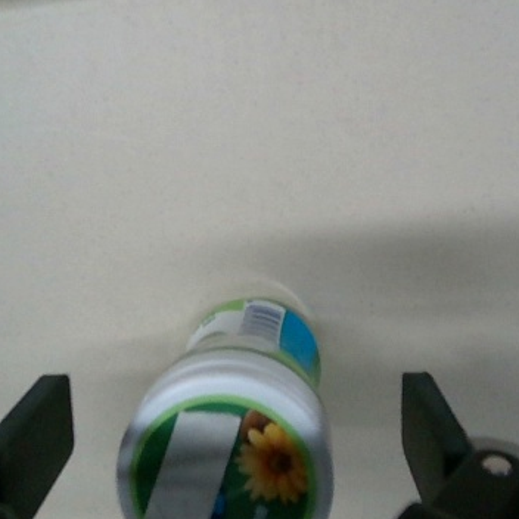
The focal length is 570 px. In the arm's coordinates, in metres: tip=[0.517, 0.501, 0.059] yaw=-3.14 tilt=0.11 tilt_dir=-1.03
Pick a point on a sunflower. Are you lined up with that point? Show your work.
Sunflower: pixel (270, 459)
Where the gripper would land: (239, 378)
Error right in the image: about 0.010 m
Error up in the image: about -0.014 m
Image right, in the arm's axes = (cos(yaw), sin(yaw)) = (cos(-3.14), sin(-3.14)) = (-1.000, -0.002)
Image up, in the arm's axes = (-sin(yaw), cos(yaw)) = (0.002, -1.000)
Move = error right * image right + error up * image up = 0.010 * (-1.000, -0.002) + (-0.014) * (0.002, -1.000) = (-0.010, 0.014) m
Goal = tip + move = (0.517, 0.501) + (-0.010, 0.014) = (0.507, 0.515) m
Distance to move = sqrt((-0.010)^2 + 0.014^2) = 0.017 m
Lined up (within 0.02 m)? 0.017 < 0.02, so yes
